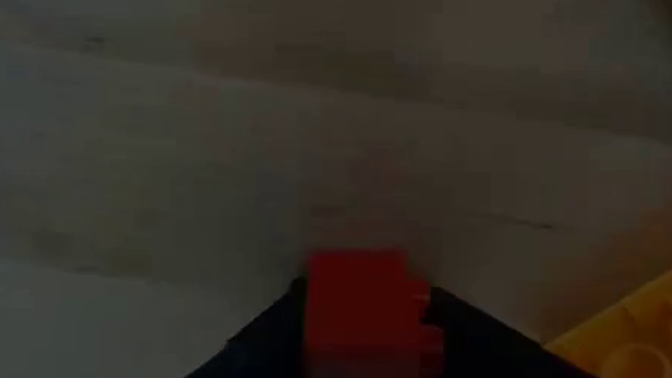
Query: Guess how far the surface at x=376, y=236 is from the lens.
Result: 9.9 cm.
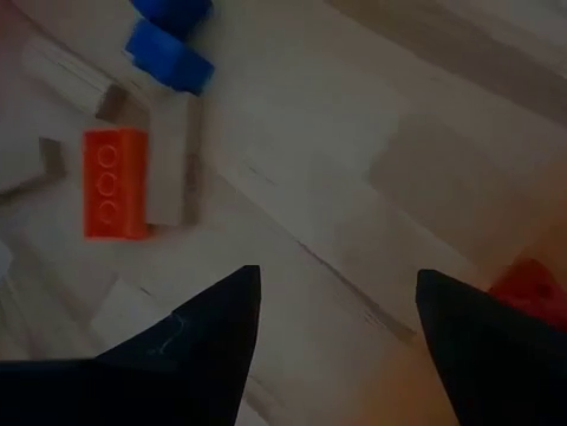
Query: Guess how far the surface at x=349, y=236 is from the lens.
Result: 19.9 cm.
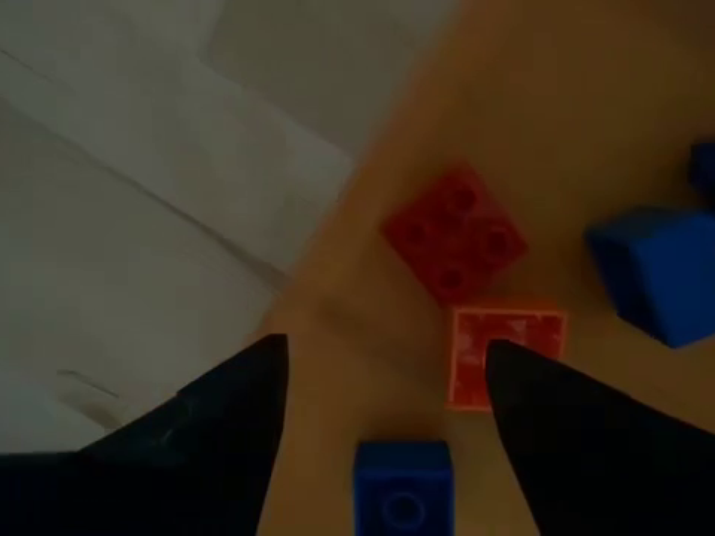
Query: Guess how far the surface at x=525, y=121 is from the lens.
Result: 15.2 cm.
